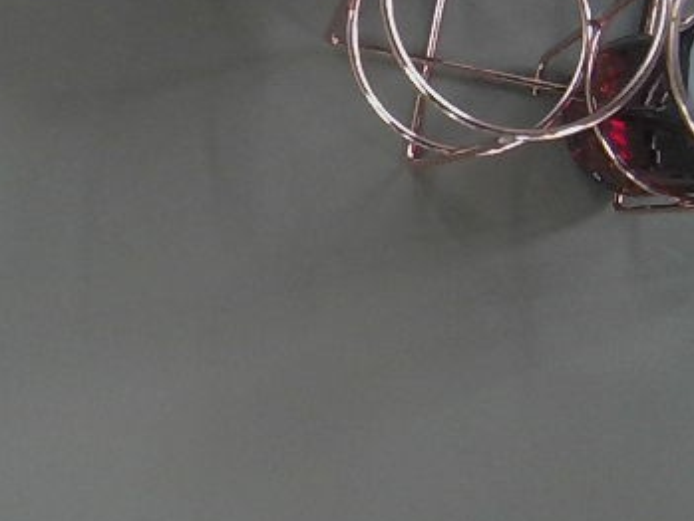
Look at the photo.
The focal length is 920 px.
- Range to pixel (108,307)?
- ~36.4cm
- the depth at pixel (436,287)?
- ~38.3cm
- how about pixel (225,309), is it farther than 20cm from the camera
Write 1 for yes and 0 for no.
- 1
- Depth reading at pixel (460,249)?
- ~38.5cm
- please estimate depth for pixel (267,104)
- ~37.4cm
